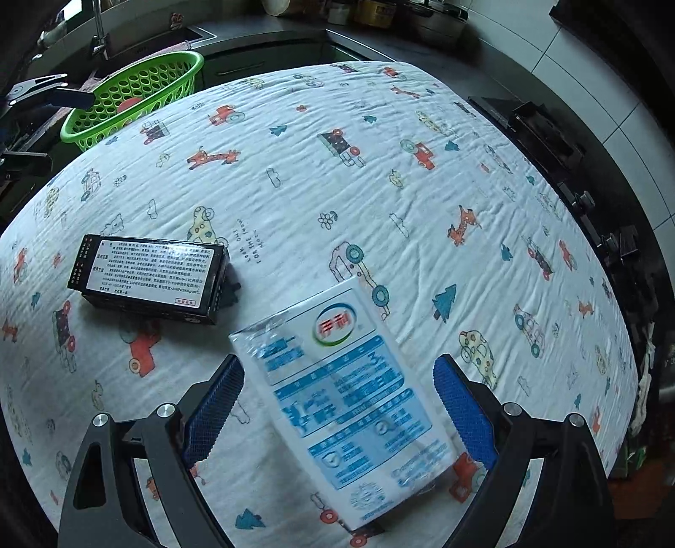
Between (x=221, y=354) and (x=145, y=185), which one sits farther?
(x=145, y=185)

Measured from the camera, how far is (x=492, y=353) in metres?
0.165

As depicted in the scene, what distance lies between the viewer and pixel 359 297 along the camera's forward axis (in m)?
0.117

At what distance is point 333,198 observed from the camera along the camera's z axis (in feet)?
0.618

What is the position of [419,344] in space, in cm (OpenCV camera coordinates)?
(5.4, 3.7, 15.9)

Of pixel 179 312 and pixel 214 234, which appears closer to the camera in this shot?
pixel 179 312

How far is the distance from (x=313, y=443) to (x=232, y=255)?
122mm

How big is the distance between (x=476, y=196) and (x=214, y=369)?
0.270 metres

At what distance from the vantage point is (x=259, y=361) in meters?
0.102

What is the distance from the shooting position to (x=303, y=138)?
8.27 inches

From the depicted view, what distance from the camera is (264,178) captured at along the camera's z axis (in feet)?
0.609

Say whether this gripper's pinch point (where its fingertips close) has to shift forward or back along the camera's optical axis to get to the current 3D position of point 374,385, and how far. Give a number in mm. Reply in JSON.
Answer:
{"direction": "back", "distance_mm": 24}

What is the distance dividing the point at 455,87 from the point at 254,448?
2.177 feet

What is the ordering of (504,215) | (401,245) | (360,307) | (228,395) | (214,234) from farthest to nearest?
(504,215) → (401,245) → (214,234) → (360,307) → (228,395)

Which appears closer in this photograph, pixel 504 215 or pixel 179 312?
pixel 179 312

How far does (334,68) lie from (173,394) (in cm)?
43.7

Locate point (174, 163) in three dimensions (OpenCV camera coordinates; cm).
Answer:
(-14.4, -11.0, 17.9)

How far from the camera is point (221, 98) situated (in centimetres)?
22.3

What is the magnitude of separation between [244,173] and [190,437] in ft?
0.612

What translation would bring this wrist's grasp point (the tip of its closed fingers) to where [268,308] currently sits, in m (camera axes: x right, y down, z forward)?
(-0.042, -0.024, 0.021)

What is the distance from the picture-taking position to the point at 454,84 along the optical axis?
406 mm

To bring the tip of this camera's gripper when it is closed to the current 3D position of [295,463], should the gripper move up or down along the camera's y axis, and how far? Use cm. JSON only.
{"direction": "down", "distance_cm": 6.3}

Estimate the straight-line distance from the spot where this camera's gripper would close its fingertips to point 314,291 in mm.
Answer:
48

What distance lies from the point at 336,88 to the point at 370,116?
76mm

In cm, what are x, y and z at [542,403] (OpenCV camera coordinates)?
(18.0, 10.2, 15.7)

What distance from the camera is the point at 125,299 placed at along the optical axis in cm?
11.7

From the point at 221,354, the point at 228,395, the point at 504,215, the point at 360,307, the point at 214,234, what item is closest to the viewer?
the point at 228,395
